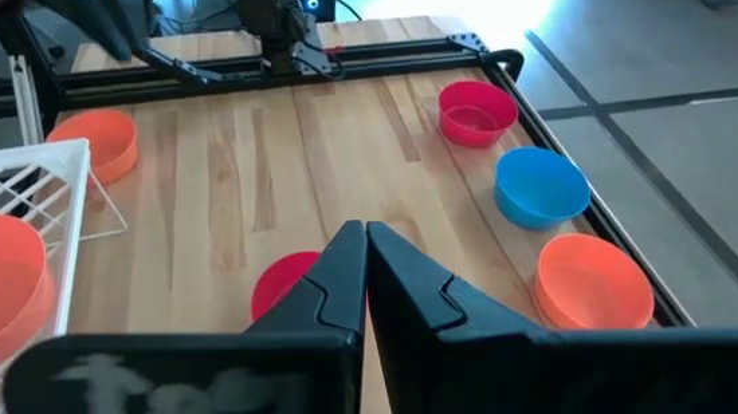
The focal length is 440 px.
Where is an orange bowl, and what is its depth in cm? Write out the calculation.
Position in the image: (593, 288)
Edges: (534, 281), (647, 281)
Size in pixels = 647 - 534 = 113 px
True size ≈ 12.4 cm
Distance = focal length * true size / size in pixels = 440 * 12.4 / 113 = 48.3 cm
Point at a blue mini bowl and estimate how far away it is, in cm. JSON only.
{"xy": [542, 185], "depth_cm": 60.1}
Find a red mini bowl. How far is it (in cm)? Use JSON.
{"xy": [477, 106], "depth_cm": 70.8}
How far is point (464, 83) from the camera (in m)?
0.70
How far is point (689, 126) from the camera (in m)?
2.05
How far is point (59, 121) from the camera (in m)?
0.68
